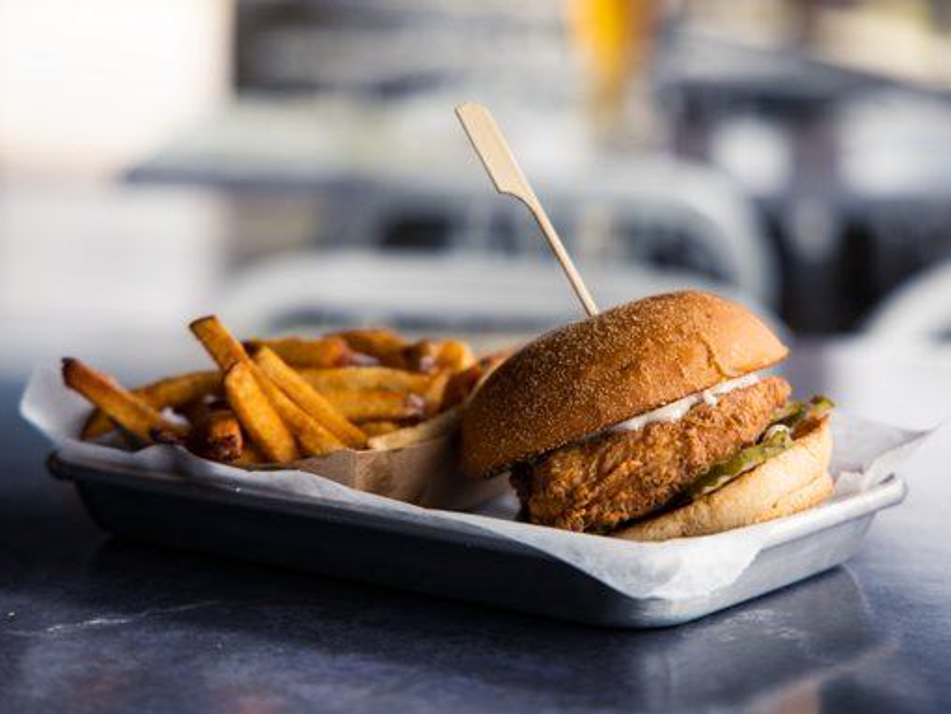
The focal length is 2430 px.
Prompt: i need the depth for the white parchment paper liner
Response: about 75.2 cm

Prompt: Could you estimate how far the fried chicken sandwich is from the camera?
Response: about 83.1 cm

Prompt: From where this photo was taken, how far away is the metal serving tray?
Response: about 79.0 cm

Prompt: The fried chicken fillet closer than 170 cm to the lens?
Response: yep

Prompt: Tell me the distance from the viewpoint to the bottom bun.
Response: about 80.7 cm

